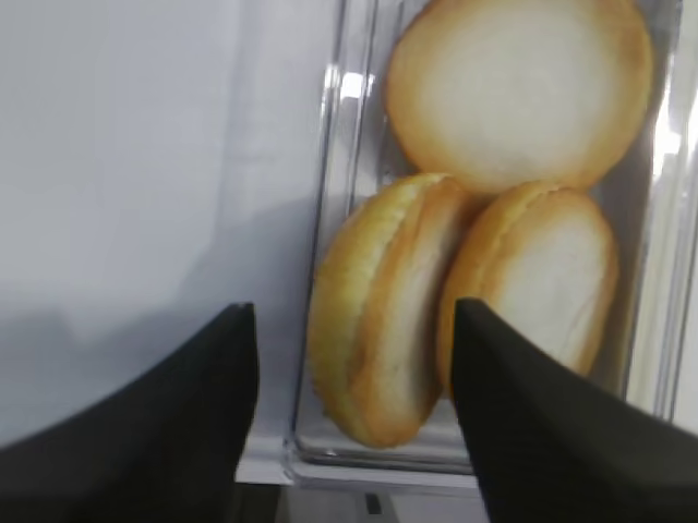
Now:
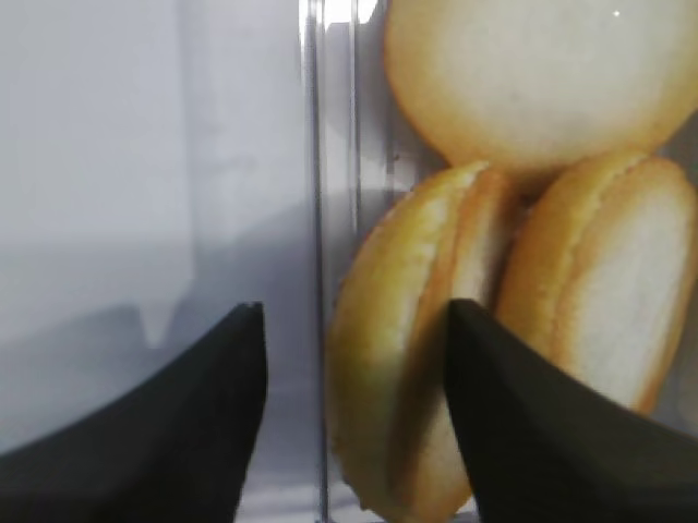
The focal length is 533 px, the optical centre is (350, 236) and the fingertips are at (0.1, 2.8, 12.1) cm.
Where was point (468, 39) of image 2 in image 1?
[447, 85]
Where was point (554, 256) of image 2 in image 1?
[488, 240]
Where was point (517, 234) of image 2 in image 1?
[468, 232]
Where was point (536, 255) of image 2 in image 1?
[476, 240]
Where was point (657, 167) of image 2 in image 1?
[575, 198]
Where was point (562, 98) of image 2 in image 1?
[512, 140]
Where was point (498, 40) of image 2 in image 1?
[469, 89]
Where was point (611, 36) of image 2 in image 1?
[551, 98]
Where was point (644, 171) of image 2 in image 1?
[563, 197]
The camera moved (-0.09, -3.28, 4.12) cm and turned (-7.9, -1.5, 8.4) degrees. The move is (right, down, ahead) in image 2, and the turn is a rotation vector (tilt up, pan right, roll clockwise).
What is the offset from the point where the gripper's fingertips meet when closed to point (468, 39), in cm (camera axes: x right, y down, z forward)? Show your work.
In image 1: (447, 85)
Lens distortion: small
Without the rotation = (447, 85) rotated by (7.9, 1.5, -8.4) degrees = (437, -14)
Parallax in y = -14 - 39 = -53 px
Pixels from centre = -14 - 236 = -250 px
Depth = (focal length * move down - pixels from centre * move ahead) / parallax = (533 * (-3.28) - (-250) * 4.12) / (-53) = (-1748.24 - (-1030)) / (-53) = -718.24 / (-53) = 13.6 cm
Right of the camera = (x - centre x) * depth / focal length = (468 - 350) * 13.6 / 533 = 3.0 cm
Down from the camera = (y - centre y) * depth / focal length = (39 - 236) * 13.6 / 533 = -5.0 cm
Offset = (right, down, depth) - fingertips = (3.0, -5.0, 13.6) - (0.1, 2.8, 12.1) = (2.9, -7.8, 1.5) cm
Between the fingers? no
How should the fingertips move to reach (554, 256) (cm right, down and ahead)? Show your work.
In image 1: (488, 240)
Lens distortion: small
Without the rotation = (488, 240) rotated by (7.9, 1.5, -8.4) degrees = (498, 144)
Parallax in y = 144 - 256 = -112 px
Pixels from centre = 144 - 236 = -92 px
Depth = (focal length * move down - pixels from centre * move ahead) / parallax = (533 * (-3.28) - (-92) * 4.12) / (-112) = (-1748.24 - (-379.04)) / (-112) = -1369.2 / (-112) = 12.2 cm
Right of the camera = (x - centre x) * depth / focal length = (554 - 350) * 12.2 / 533 = 4.7 cm
Down from the camera = (y - centre y) * depth / focal length = (256 - 236) * 12.2 / 533 = 0.5 cm
Offset = (right, down, depth) - fingertips = (4.7, 0.5, 12.2) - (0.1, 2.8, 12.1) = (4.6, -2.3, 0.1) cm
Between the fingers? no
